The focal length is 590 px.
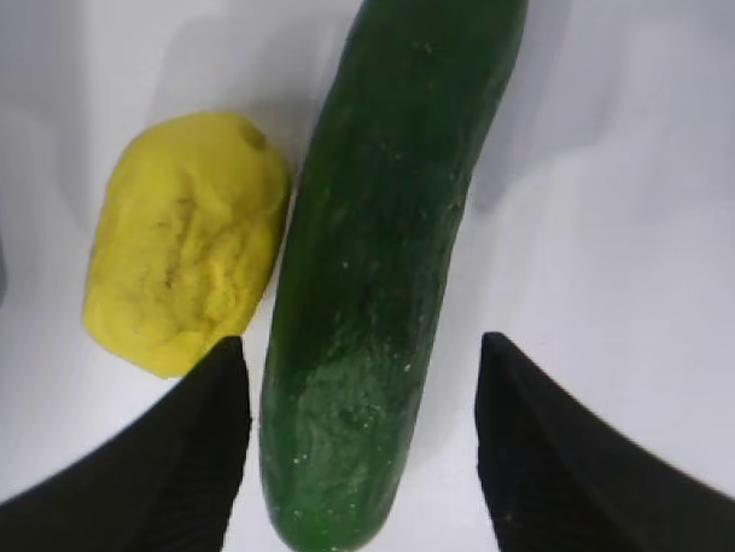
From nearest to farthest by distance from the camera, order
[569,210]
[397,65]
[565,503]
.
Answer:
[565,503] → [397,65] → [569,210]

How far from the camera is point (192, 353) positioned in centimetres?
15.2

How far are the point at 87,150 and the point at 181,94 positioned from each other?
36 millimetres

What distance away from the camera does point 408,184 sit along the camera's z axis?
4.63 inches

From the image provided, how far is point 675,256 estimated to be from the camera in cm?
15.8

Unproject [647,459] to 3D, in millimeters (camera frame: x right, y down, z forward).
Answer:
(36, 23, 78)

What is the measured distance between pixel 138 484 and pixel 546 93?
0.130 m

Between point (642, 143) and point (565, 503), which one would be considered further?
point (642, 143)

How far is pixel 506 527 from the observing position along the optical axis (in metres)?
0.106

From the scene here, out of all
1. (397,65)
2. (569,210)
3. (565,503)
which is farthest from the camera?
(569,210)

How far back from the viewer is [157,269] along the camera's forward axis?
142mm

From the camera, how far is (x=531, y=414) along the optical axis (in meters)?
0.089

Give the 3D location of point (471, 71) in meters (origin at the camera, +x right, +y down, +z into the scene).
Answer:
(0.021, -0.041, 0.117)

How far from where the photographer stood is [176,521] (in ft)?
0.268

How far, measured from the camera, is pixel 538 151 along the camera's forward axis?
157 millimetres

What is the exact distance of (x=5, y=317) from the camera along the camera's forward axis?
201 millimetres

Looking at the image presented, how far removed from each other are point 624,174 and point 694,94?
24 mm

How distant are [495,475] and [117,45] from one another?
151mm

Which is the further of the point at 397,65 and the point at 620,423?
the point at 620,423

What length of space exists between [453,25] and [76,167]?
12.5 centimetres

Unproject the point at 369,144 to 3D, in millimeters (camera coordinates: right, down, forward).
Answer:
(0, -26, 117)

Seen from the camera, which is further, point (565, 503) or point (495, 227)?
point (495, 227)

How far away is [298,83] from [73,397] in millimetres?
132
